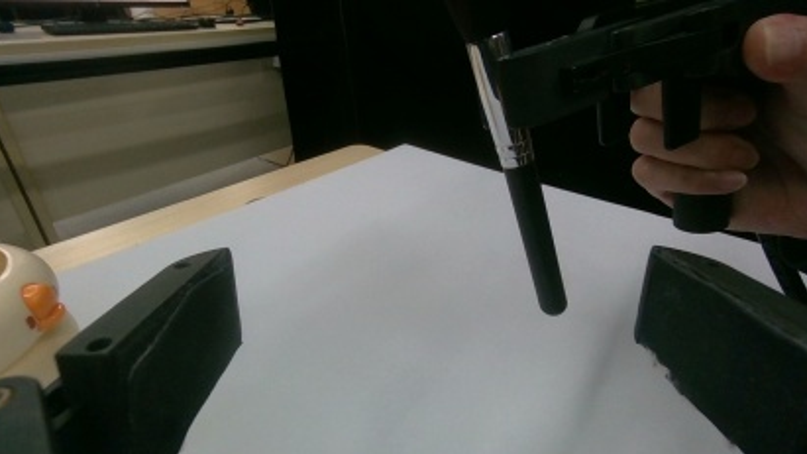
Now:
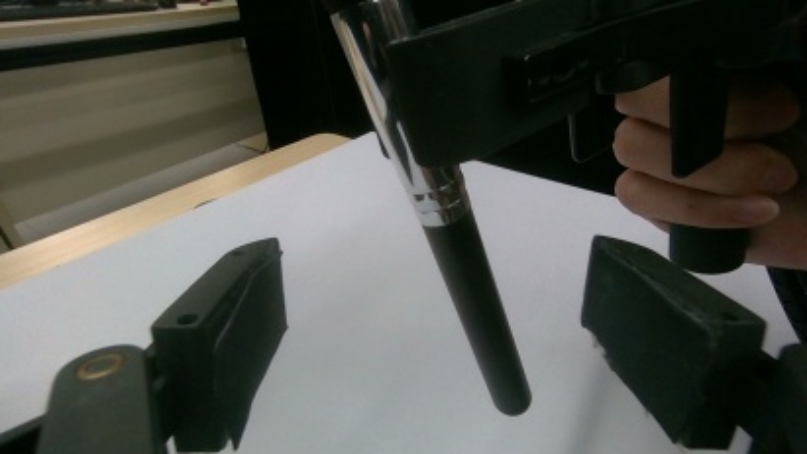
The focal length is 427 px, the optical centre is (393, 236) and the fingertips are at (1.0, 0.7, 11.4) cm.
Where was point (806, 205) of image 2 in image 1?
[771, 180]
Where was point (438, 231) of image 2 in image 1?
[514, 171]
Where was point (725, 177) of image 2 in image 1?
[706, 156]
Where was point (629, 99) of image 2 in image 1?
[638, 101]
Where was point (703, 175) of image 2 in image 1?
[690, 154]
